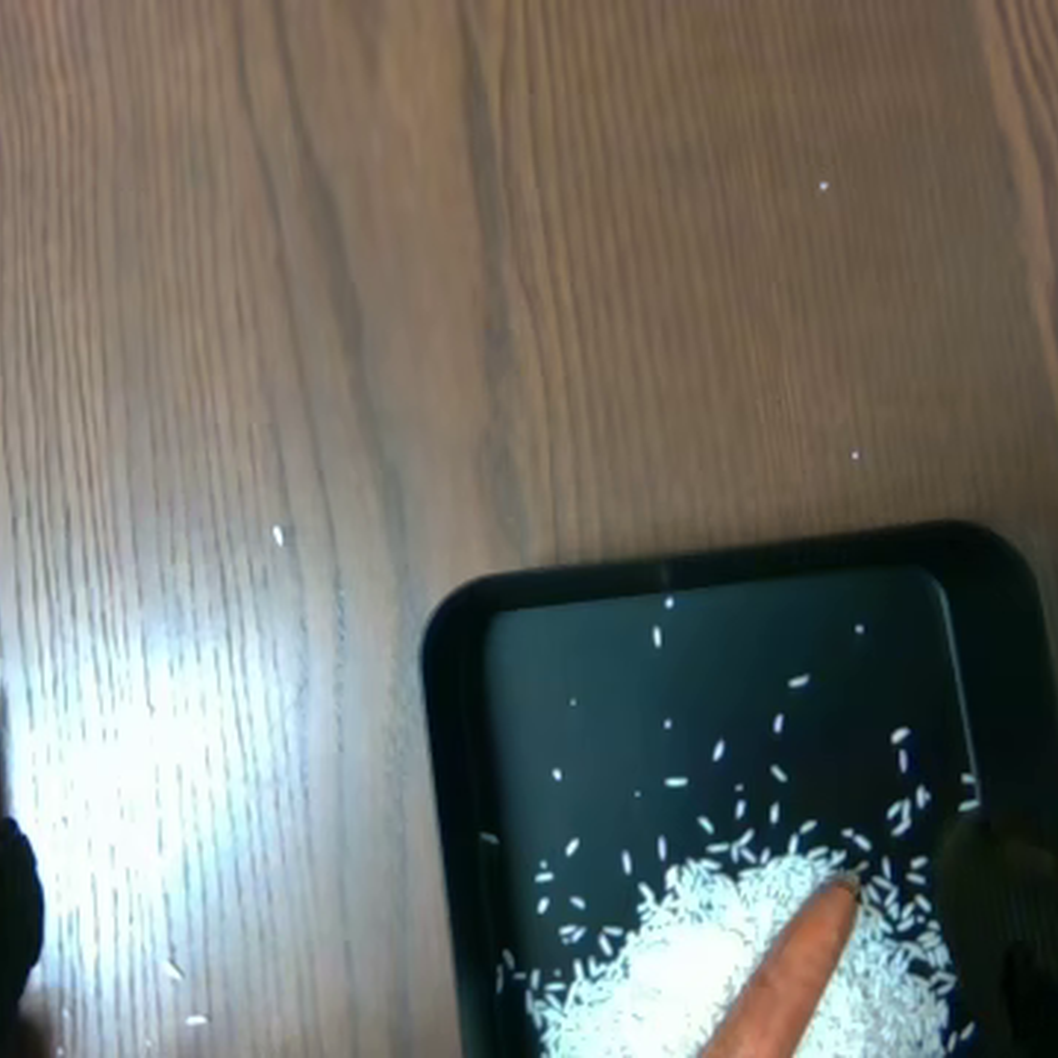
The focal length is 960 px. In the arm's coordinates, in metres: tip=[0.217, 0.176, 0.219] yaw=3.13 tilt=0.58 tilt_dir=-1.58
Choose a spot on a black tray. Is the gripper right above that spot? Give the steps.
Black tray: at (894, 612)
Spot straight below the gripper: (480, 716)
Offset right in the image ≈ 0.141 m
Offset up in the image ≈ 0.036 m
Image right, in the arm's axes = (cos(yaw), sin(yaw)) = (cos(3.13), sin(3.13)) = (-1.000, 0.012)
Image up, in the arm's axes = (-sin(yaw), cos(yaw)) = (-0.012, -1.000)
Move = offset right · image right + offset up · image up = 0.141 · (-1.000, 0.012) + 0.036 · (-0.012, -1.000) = (-0.141, -0.034) m
Target = tip + move = (0.217, 0.176) + (-0.141, -0.034) = (0.076, 0.142) m
Distance to move = √((-0.141)² + (-0.034)²) = 0.145 m
Lined up (within 0.02 m)? 0.145 ≥ 0.02, so no
